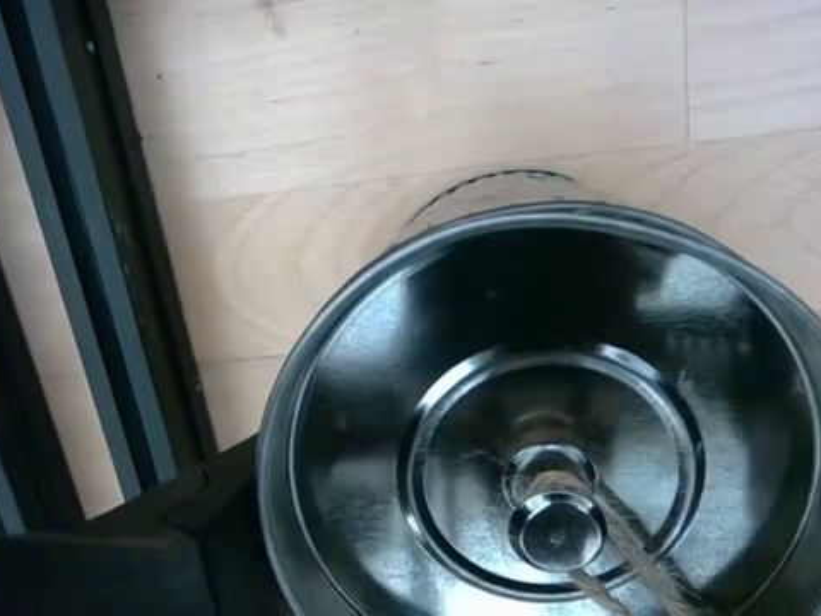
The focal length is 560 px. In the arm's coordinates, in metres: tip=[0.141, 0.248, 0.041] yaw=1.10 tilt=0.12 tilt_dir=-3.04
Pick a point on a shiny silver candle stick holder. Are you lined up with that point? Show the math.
Shiny silver candle stick holder: at (563, 411)
Where the gripper would land: (524, 410)
Offset right in the picture: about 0.004 m
Offset up in the picture: about 0.017 m
Picture right, in the arm's axes = (cos(yaw), sin(yaw)) = (cos(1.10), sin(1.10)) = (0.454, 0.891)
Picture up, in the arm's axes = (-sin(yaw), cos(yaw)) = (-0.891, 0.454)
Move = offset right * picture right + offset up * picture up = 0.004 * (0.454, 0.891) + 0.017 * (-0.891, 0.454) = (-0.013, 0.011) m
Goal = tip + move = (0.141, 0.248) + (-0.013, 0.011) = (0.128, 0.259) m
Length of the move = sqrt((-0.013)^2 + 0.011^2) = 0.017 m
Lined up (within 0.02 m)? 0.017 < 0.02, so yes
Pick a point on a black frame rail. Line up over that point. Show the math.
Black frame rail: at (60, 257)
Where the gripper would land: (524, 410)
Offset right in the picture: about -0.117 m
Offset up in the picture: about 0.026 m
Picture right, in the arm's axes = (cos(yaw), sin(yaw)) = (cos(1.10), sin(1.10)) = (0.454, 0.891)
Picture up, in the arm's axes = (-sin(yaw), cos(yaw)) = (-0.891, 0.454)
Move = offset right * picture right + offset up * picture up = -0.117 * (0.454, 0.891) + 0.026 * (-0.891, 0.454) = (-0.076, -0.092) m
Goal = tip + move = (0.141, 0.248) + (-0.076, -0.092) = (0.065, 0.156) m
Length of the move = sqrt((-0.076)^2 + (-0.092)^2) = 0.119 m
Lined up to begin with (within 0.02 m)? 0.119 >= 0.02, so no
